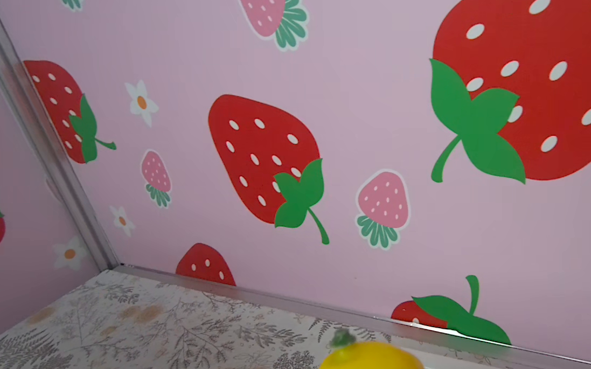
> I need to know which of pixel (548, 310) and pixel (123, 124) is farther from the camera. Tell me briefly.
Pixel (123, 124), I'd say.
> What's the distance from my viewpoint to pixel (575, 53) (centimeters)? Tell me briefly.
Somewhere near 25.3 cm.
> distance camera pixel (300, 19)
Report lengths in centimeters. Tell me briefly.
Maybe 39.4 cm.
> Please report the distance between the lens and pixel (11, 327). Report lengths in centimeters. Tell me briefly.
74.9 cm.
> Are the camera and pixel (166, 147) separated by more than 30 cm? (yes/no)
yes
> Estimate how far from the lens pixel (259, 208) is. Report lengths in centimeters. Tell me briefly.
Around 54.2 cm.
